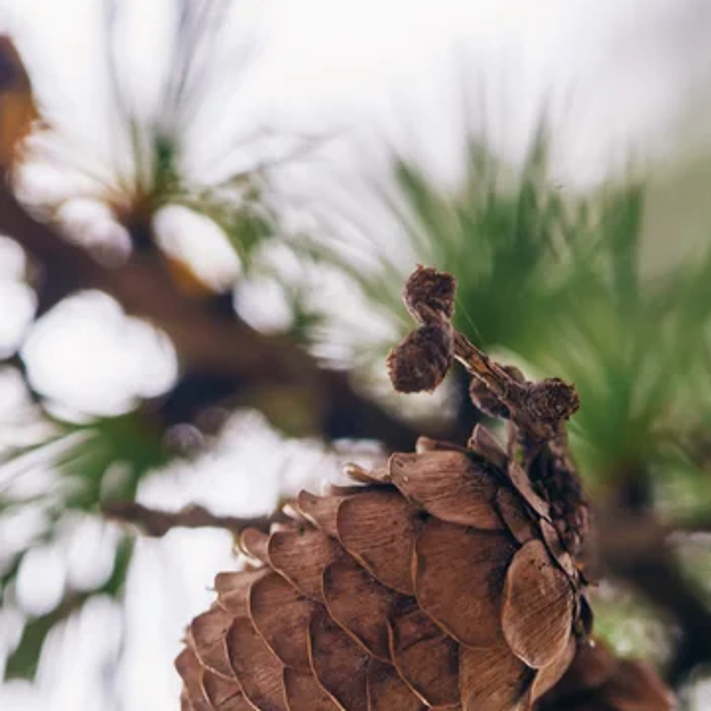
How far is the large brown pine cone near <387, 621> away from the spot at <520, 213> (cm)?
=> 7.1 centimeters
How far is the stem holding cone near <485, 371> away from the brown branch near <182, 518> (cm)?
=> 3.9 centimeters
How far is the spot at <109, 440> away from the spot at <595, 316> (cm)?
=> 6.1 centimeters
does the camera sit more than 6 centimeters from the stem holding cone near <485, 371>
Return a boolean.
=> true
